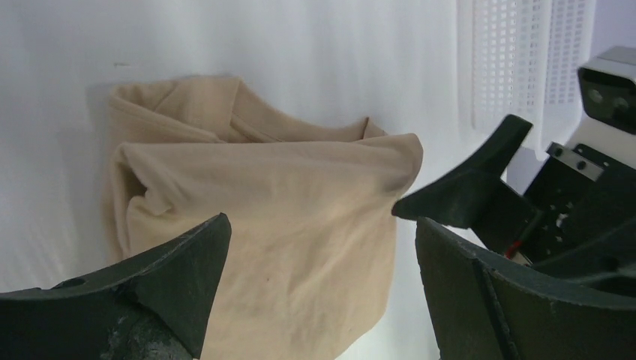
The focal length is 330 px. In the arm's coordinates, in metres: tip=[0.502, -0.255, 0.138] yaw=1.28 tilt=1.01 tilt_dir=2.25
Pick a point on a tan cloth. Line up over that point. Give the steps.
Tan cloth: pixel (290, 307)
Where the gripper would land: (244, 199)
Gap right in the picture: about 0.056 m
Gap up in the picture: about -0.101 m
Picture right, in the arm's axes = (cos(yaw), sin(yaw)) = (cos(1.28), sin(1.28)) = (0.287, 0.958)
Picture up, in the arm's axes = (-sin(yaw), cos(yaw)) = (-0.958, 0.287)
Move = gap right * picture right + gap up * picture up = 0.056 * (0.287, 0.958) + (-0.101) * (-0.958, 0.287) = (0.113, 0.025) m
Target = tip + move = (0.502, -0.255) + (0.113, 0.025) = (0.615, -0.230) m
Distance to move = sqrt(0.113^2 + 0.025^2) = 0.116 m
Lined up already (within 0.02 m)? 0.116 >= 0.02, so no
